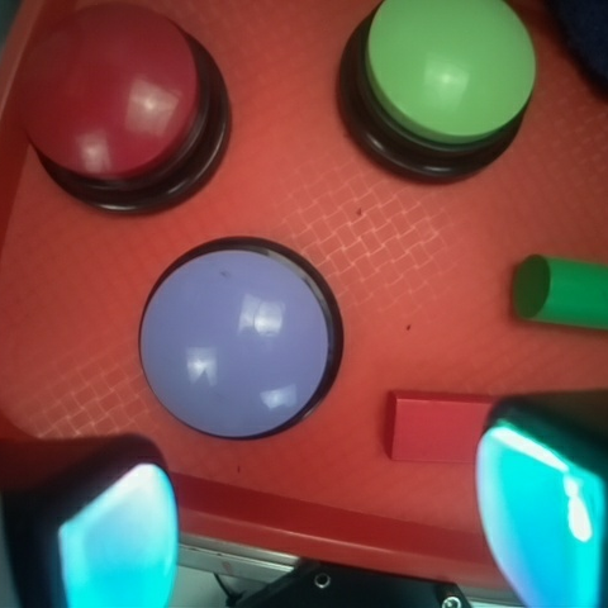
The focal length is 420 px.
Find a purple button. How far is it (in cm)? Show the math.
Location: (242, 328)
Edges: (141, 338), (341, 338)
Span in pixels = 341 - 141 = 200 px
True span ≈ 7.6 cm
Distance = focal length · true span / span in pixels = 420 · 7.6 / 200 = 16.0 cm
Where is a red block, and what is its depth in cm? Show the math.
Location: (433, 427)
Edges: (438, 461), (441, 394)
Span in pixels = √((441 - 438)² + (461 - 394)²) = 67 px
True span ≈ 2.9 cm
Distance = focal length · true span / span in pixels = 420 · 2.9 / 67 = 18.2 cm
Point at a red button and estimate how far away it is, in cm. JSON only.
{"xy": [107, 94], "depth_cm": 14.8}
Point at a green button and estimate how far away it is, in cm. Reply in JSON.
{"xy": [450, 62], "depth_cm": 15.7}
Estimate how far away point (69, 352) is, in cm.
17.9
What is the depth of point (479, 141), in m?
0.168
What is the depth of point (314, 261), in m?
0.187
